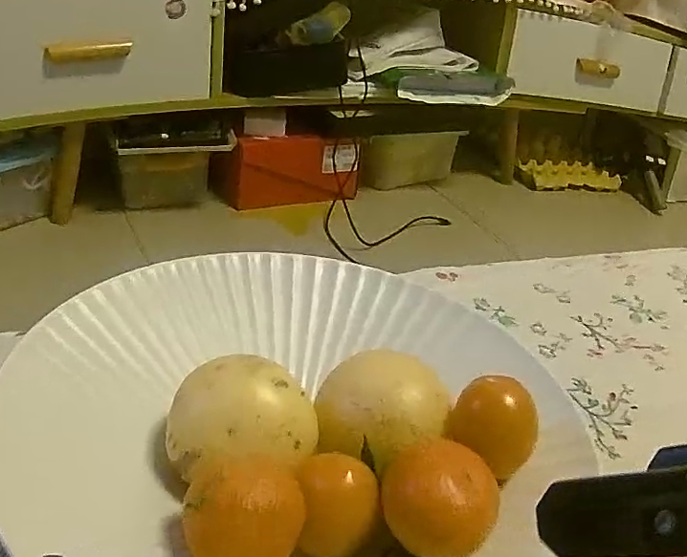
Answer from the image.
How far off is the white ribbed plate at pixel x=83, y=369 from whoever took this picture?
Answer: The camera is separated from the white ribbed plate at pixel x=83, y=369 by 249 millimeters.
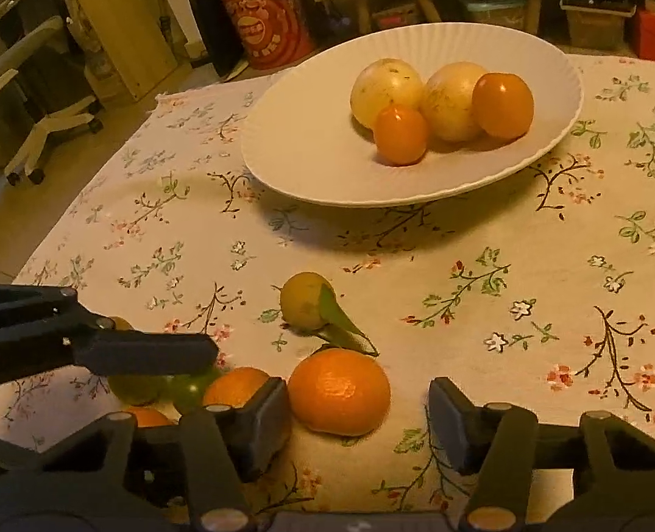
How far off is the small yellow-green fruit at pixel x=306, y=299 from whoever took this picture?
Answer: The camera is separated from the small yellow-green fruit at pixel x=306, y=299 by 203 millimeters.
